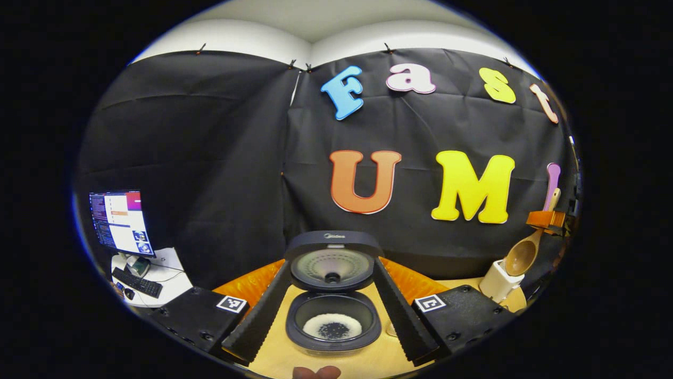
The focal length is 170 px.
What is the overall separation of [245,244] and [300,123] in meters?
0.804

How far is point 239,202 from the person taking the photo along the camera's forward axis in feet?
2.440

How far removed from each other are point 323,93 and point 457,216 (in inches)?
36.70

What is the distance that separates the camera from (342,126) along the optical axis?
0.755 meters

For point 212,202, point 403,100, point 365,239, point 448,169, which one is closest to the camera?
point 365,239

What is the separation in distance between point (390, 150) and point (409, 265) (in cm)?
53.4

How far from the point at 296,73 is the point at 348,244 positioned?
1191 mm

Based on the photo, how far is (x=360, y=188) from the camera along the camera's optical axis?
0.696 metres

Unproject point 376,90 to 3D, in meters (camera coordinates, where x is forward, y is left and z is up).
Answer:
(0.630, -0.182, 0.513)

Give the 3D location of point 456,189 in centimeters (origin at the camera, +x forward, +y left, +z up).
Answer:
(48.0, -41.9, 0.0)

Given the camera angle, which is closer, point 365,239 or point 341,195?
point 365,239

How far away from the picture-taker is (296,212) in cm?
88.0

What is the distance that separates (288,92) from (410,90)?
2.358 feet

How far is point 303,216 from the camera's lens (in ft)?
2.767

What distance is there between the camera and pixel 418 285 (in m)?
0.093

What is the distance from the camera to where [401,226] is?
595 millimetres

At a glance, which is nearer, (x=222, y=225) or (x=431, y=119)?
(x=431, y=119)

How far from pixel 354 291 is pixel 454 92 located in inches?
34.04

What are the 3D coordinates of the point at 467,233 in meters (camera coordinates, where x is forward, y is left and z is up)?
(0.459, -0.482, -0.180)

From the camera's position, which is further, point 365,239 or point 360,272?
point 360,272

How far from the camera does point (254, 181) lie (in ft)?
2.597

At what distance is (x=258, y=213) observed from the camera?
0.808 metres

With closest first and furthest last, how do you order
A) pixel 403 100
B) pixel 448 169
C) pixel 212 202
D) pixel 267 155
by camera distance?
pixel 448 169 < pixel 403 100 < pixel 212 202 < pixel 267 155
